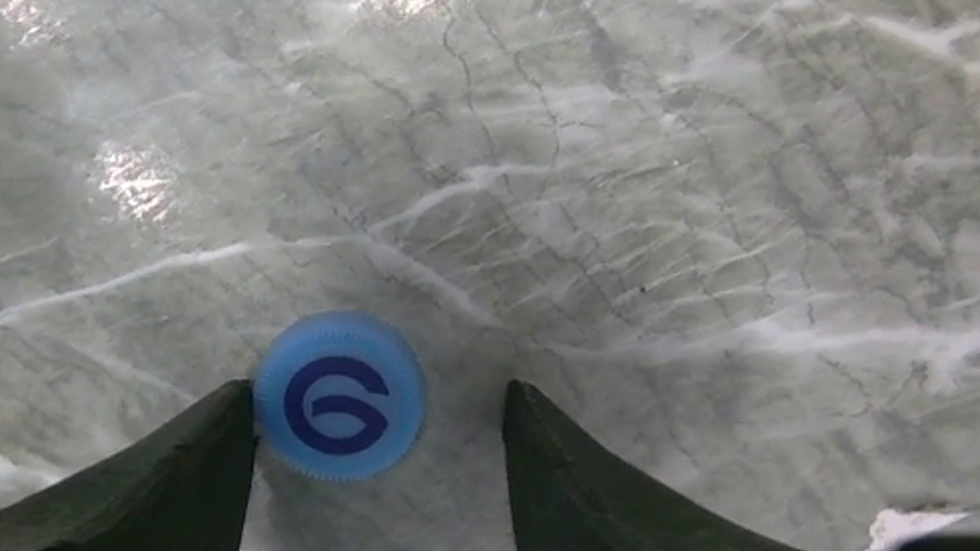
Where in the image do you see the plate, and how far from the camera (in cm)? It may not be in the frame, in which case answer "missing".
missing

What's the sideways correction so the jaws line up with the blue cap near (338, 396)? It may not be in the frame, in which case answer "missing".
left 0.7 cm

